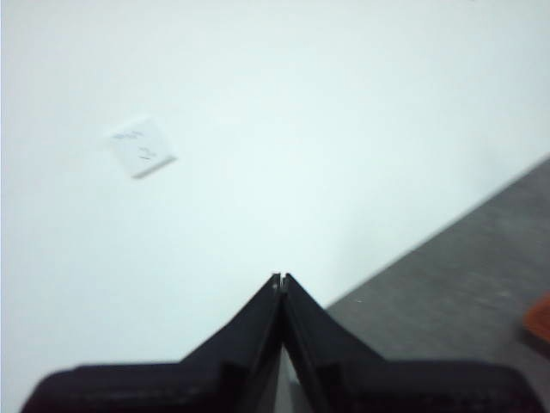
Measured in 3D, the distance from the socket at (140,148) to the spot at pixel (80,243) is 21 cm.
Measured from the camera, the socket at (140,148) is 73 cm away.
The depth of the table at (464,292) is 75 cm.
